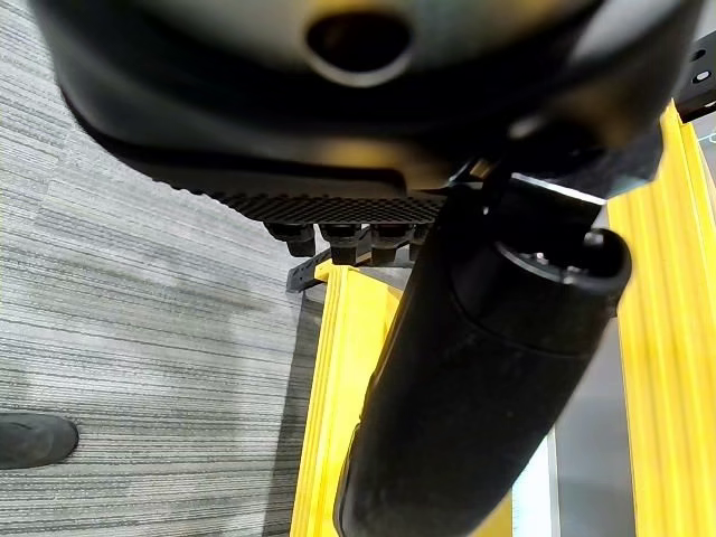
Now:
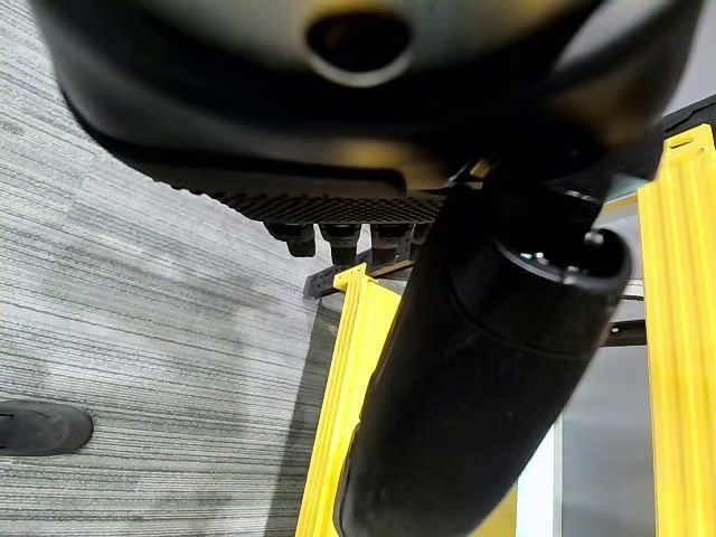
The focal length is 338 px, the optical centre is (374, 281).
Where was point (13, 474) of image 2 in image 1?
[1, 488]
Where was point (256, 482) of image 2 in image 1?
[251, 479]
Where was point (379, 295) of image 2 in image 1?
[361, 284]
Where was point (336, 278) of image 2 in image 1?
[317, 269]
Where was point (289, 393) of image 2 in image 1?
[278, 388]
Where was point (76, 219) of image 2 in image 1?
[44, 225]
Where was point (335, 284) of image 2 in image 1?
[316, 275]
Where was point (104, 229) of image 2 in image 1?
[74, 234]
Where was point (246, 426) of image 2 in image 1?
[237, 424]
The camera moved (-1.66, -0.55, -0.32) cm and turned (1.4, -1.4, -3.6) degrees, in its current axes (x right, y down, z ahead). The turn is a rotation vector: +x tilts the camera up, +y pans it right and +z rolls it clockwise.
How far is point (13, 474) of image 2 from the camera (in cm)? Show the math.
Same point in image 1: (1, 488)
Lens distortion: too large to triangulate
Depth: about 41.1 cm
